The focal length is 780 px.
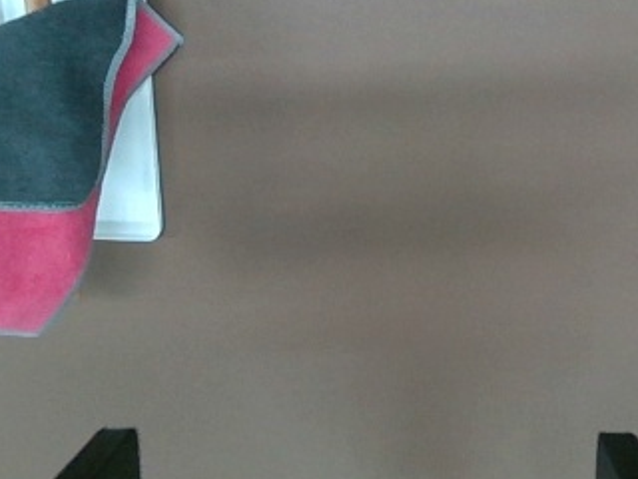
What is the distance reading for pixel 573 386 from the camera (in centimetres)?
63.2

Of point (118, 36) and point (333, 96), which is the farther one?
point (333, 96)

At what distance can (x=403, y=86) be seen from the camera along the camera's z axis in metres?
0.547

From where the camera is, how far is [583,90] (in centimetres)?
53.3

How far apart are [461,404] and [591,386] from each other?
0.355ft

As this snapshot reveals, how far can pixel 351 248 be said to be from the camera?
0.603m

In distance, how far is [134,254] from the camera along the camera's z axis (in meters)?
0.626

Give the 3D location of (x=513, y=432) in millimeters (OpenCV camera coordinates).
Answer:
(165, 162, 655)

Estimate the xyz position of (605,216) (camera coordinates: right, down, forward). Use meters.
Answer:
(0.218, -0.017, 0.569)

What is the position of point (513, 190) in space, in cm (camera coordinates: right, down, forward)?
(14.7, -3.7, 57.0)

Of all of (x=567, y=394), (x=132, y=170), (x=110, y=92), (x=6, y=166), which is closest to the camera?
(x=6, y=166)

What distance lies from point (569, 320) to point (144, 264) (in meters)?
0.337

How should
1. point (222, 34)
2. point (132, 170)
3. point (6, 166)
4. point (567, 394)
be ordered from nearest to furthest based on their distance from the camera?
point (6, 166)
point (222, 34)
point (132, 170)
point (567, 394)

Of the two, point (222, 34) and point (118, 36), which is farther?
point (222, 34)

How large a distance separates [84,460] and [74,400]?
570mm

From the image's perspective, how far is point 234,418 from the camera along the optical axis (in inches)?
26.70

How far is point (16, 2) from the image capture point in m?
0.549

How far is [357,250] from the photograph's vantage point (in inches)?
23.76

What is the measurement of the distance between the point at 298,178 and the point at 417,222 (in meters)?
0.096

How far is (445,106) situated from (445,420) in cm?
26.9

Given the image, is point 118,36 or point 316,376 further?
point 316,376

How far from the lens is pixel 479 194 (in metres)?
0.574

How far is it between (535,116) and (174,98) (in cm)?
26.3
